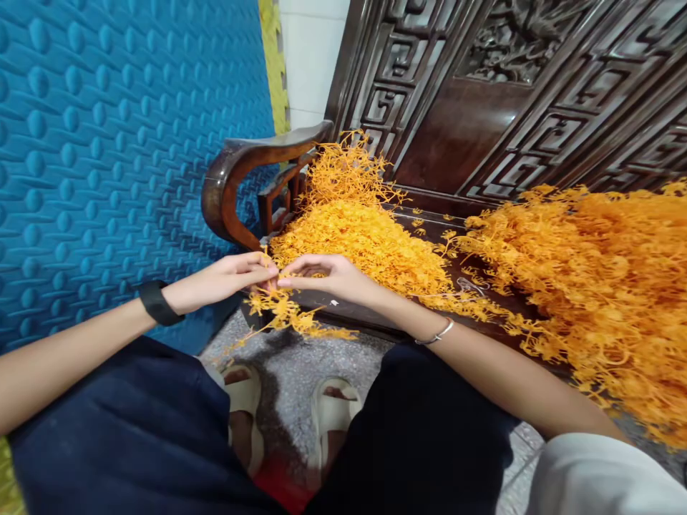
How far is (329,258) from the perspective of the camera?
0.846 feet

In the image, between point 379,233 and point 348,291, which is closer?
point 348,291

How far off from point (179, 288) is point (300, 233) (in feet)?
0.876

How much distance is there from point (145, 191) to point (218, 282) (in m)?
0.213

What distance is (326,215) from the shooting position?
0.434 meters

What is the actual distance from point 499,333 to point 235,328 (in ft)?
2.000

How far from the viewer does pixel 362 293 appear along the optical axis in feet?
0.788

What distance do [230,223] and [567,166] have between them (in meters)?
0.745

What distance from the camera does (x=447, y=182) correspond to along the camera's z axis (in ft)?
2.122

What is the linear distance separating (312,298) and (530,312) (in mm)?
400

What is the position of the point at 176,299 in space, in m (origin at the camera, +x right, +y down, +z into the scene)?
(-0.144, 0.048, 0.174)

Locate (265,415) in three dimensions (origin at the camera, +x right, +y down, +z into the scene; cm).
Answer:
(-18.1, 48.2, 49.8)

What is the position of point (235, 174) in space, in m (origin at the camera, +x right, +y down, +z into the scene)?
(-0.117, -0.118, 0.227)

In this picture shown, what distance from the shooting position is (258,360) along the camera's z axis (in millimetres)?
575

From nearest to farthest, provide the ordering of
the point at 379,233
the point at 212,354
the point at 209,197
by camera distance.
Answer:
the point at 209,197, the point at 379,233, the point at 212,354

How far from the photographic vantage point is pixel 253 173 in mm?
486

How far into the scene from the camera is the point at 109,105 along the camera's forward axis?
198 mm

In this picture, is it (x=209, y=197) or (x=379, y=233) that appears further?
(x=379, y=233)

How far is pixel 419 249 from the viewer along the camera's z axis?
0.445 meters

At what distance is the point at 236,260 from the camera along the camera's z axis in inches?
8.76

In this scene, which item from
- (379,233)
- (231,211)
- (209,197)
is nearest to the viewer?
(209,197)

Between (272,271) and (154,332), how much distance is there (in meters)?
0.315

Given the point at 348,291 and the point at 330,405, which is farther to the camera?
the point at 330,405
